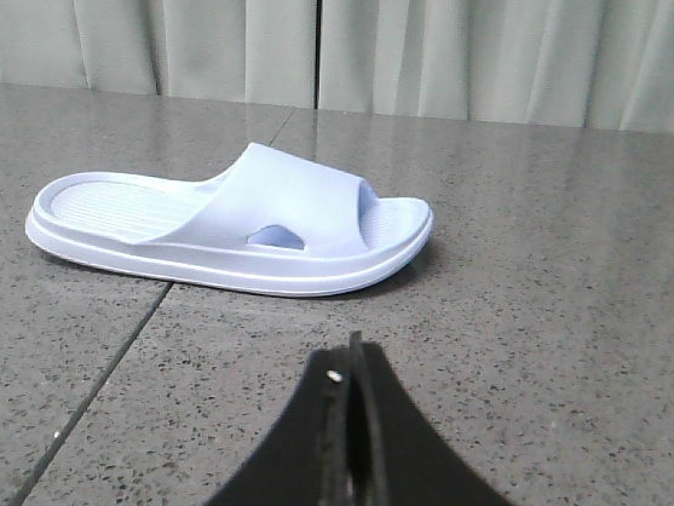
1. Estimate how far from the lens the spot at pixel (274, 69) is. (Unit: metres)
0.731 metres.
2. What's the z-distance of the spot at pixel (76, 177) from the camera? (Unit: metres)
0.382 metres.
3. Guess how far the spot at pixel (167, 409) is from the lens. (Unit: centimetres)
24.3 centimetres.
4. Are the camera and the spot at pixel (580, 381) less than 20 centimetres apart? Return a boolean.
False
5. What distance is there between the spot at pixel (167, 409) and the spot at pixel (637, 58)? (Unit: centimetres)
67.2 centimetres.
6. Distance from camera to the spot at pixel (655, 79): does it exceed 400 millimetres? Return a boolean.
True
